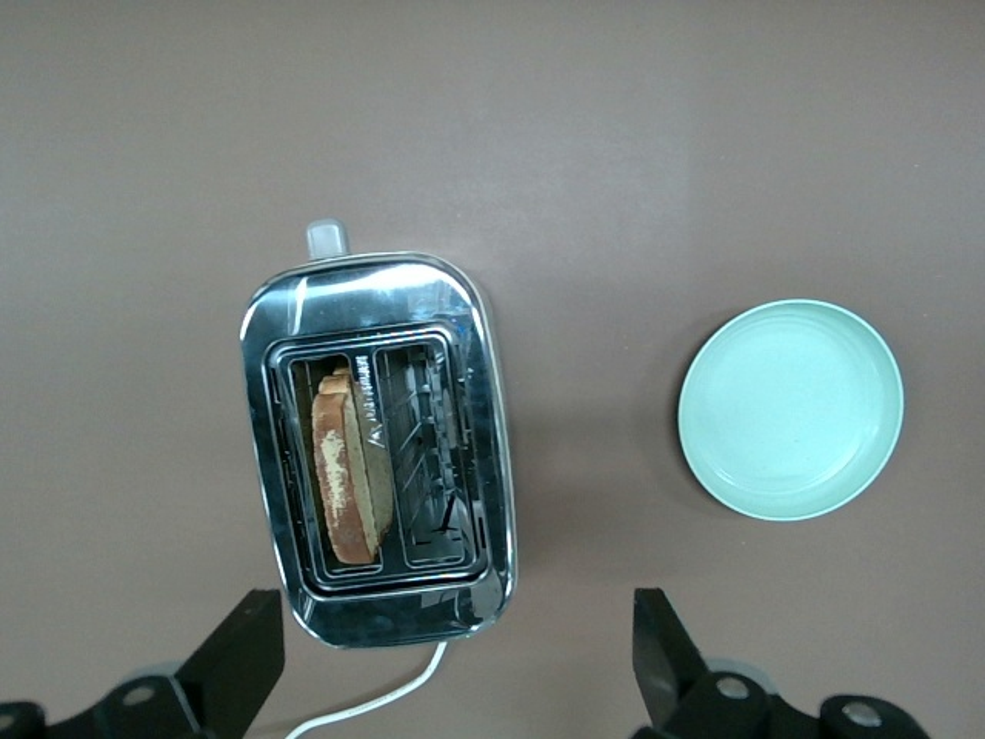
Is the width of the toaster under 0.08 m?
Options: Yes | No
No
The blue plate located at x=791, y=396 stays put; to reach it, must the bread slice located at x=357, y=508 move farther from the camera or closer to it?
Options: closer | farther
farther
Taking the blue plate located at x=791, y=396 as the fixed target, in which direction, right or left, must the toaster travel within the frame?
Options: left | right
right
